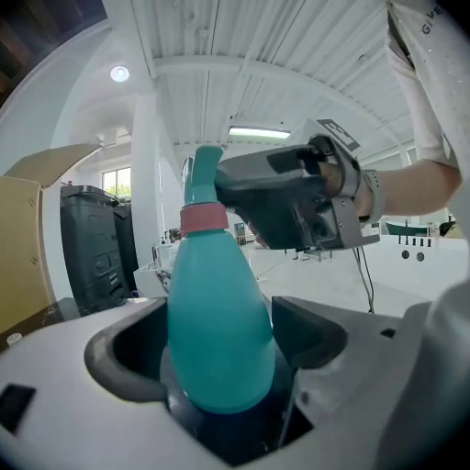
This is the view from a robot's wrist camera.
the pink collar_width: 2.1 centimetres
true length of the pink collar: 3.5 centimetres
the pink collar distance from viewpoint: 10.3 centimetres
